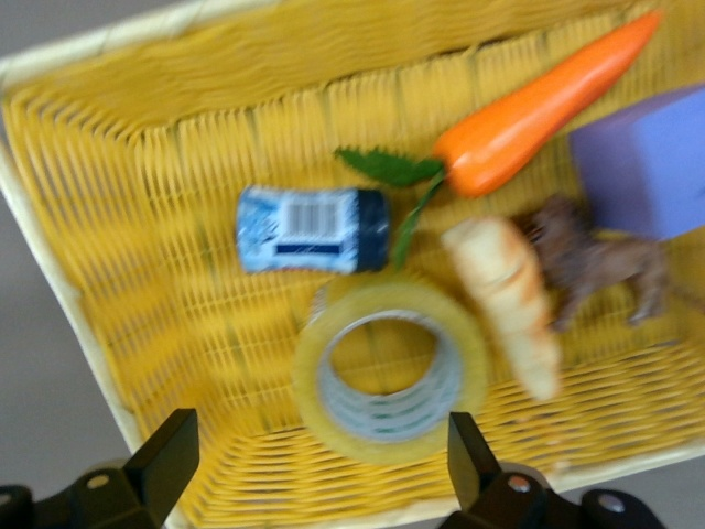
Roughly where is the tape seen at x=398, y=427 relative to the camera, in m? Use x right, y down, z forward for the axes and give x, y, z.
Answer:
0.026, 0.098, 0.261
Output the position of the toy carrot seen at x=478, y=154 relative to the camera: x, y, z in m, axes x right, y down, z forward.
Answer:
0.064, -0.057, 0.219
x, y, z in m of the green leaf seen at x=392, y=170 relative to the camera (x right, y down, z forward)?
Answer:
0.021, -0.053, 0.236
From the gripper's fingertips, what is the position of the small blue-labelled bottle, in m? Axes: x right, y down, z forward.
Answer:
-0.001, -0.078, 0.053
